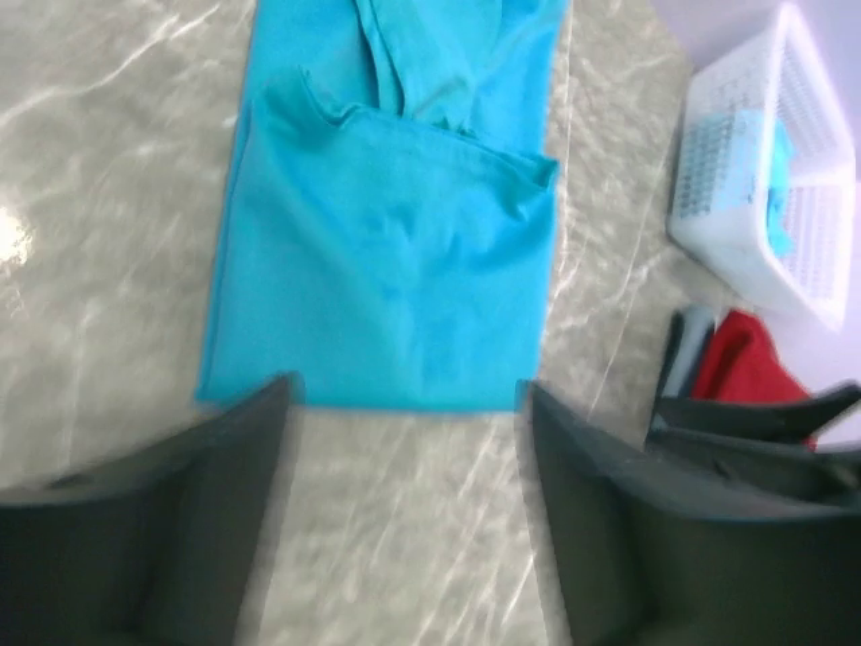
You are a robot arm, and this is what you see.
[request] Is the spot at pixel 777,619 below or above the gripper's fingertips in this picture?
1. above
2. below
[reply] 2.
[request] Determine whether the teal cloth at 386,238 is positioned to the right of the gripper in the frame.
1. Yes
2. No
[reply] 2.
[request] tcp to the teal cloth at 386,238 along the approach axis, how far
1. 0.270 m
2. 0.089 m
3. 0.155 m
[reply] 3.
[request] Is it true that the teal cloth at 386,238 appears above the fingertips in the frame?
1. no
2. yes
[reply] 2.
